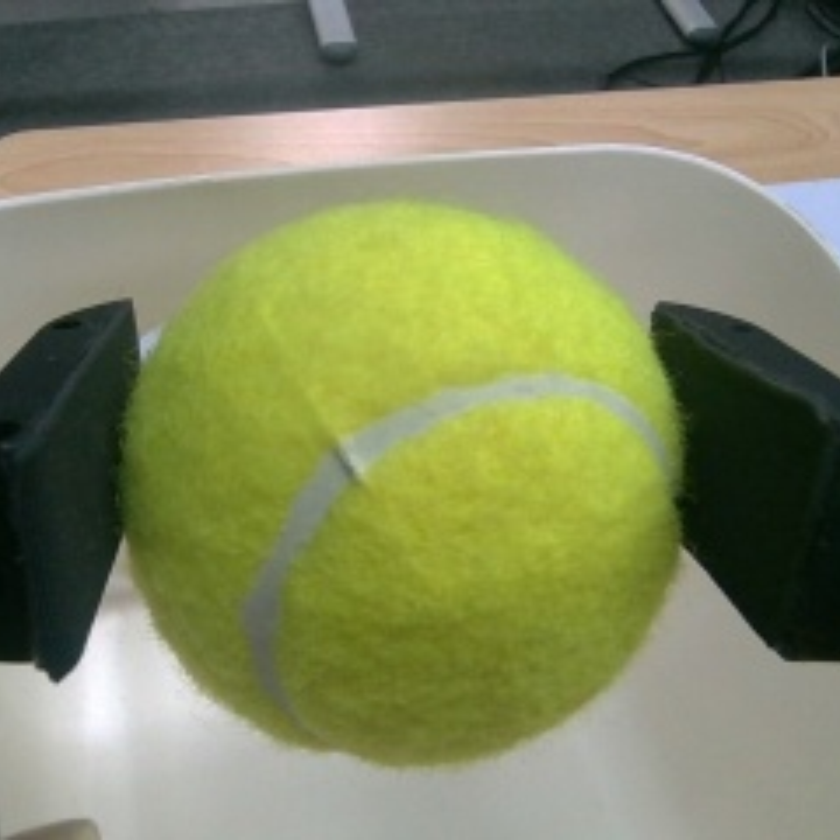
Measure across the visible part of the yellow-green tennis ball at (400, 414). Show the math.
Physical size ≈ 5.4 cm
Edges: (400, 204), (400, 764)
Size in pixels = 764 - 204 = 560 px
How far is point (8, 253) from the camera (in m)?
0.139
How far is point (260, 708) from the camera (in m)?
0.074
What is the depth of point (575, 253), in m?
0.170
